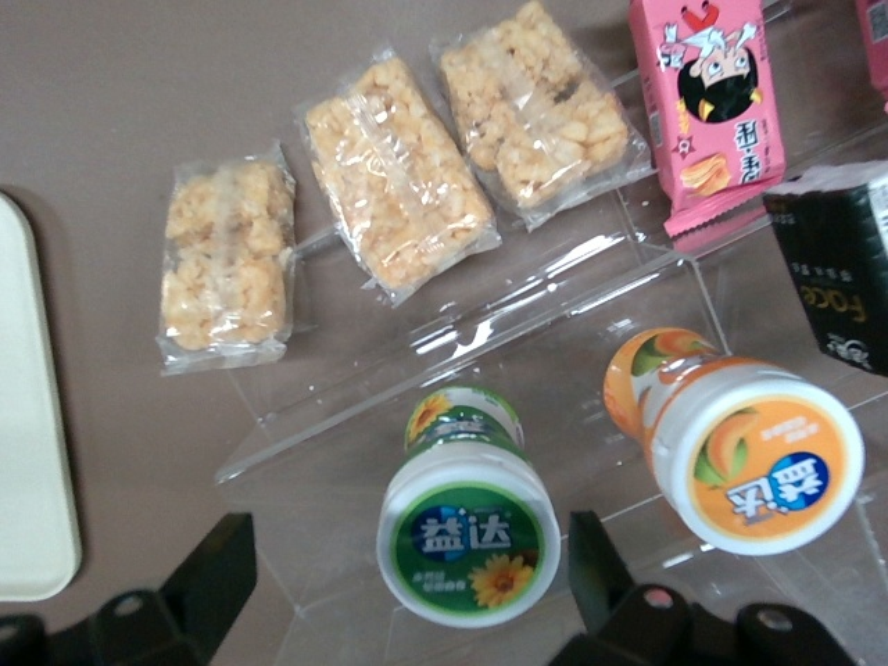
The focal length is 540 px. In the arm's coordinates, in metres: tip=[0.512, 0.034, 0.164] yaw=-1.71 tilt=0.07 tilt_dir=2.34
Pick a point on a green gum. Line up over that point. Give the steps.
Green gum: pixel (468, 525)
Spot straight below the gripper: (416, 517)
Offset right in the image ≈ 0.014 m
Offset up in the image ≈ -0.002 m
Image right, in the arm's axes = (cos(yaw), sin(yaw)) = (cos(-1.71), sin(-1.71)) = (-0.139, -0.990)
Image up, in the arm's axes = (-sin(yaw), cos(yaw)) = (0.990, -0.139)
Move = offset right × image right + offset up × image up = 0.014 × (-0.139, -0.990) + (-0.002) × (0.990, -0.139) = (-0.004, -0.014) m
Target = tip + move = (0.512, 0.034) + (-0.004, -0.014) = (0.508, 0.020) m
Distance to move = √((-0.004)² + (-0.014)²) = 0.015 m
Lined up already (within 0.02 m)? 0.015 < 0.02, so yes
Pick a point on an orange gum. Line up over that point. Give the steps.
Orange gum: pixel (734, 437)
Spot straight below the gripper: (416, 517)
Offset right in the image ≈ 0.089 m
Offset up in the image ≈ 0.024 m
Image right, in the arm's axes = (cos(yaw), sin(yaw)) = (cos(-1.71), sin(-1.71)) = (-0.139, -0.990)
Image up, in the arm's axes = (-sin(yaw), cos(yaw)) = (0.990, -0.139)
Move = offset right × image right + offset up × image up = 0.089 × (-0.139, -0.990) + 0.024 × (0.990, -0.139) = (0.011, -0.091) m
Target = tip + move = (0.512, 0.034) + (0.011, -0.091) = (0.523, -0.057) m
Distance to move = √(0.011² + (-0.091)²) = 0.092 m
Lined up already (within 0.02 m)? 0.092 ≥ 0.02, so no
